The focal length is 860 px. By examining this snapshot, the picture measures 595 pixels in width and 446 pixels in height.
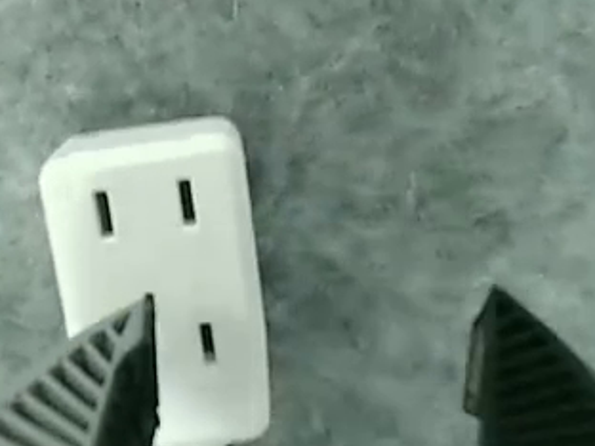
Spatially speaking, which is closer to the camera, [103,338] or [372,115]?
[103,338]

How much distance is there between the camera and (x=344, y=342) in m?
0.142

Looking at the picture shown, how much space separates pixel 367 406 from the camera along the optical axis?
0.145m

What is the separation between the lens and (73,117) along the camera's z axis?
0.131m

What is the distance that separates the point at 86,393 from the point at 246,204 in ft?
0.121

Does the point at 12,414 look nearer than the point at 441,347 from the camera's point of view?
Yes

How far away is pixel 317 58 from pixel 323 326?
0.043 meters

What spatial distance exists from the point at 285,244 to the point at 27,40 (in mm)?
51

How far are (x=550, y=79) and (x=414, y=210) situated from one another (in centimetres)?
2.9

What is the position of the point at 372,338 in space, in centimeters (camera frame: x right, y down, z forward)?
(1.2, 1.9, 14.2)

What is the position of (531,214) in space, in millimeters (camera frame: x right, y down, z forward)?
(37, -1, 141)

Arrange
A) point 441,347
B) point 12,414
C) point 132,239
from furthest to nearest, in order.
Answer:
1. point 441,347
2. point 132,239
3. point 12,414

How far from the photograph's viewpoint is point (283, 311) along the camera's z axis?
0.140 metres

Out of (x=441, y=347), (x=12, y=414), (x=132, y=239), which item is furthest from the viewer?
(x=441, y=347)

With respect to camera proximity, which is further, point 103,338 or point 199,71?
point 199,71

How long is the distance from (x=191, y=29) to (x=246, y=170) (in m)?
0.024

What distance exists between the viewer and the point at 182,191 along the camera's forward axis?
0.122 metres

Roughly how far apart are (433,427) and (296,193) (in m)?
0.046

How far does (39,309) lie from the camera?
136 millimetres

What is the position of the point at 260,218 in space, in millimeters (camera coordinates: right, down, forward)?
(-6, -1, 137)

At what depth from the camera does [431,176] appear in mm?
138

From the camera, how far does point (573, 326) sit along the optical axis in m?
0.145

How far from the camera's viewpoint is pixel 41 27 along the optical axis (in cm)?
12.8
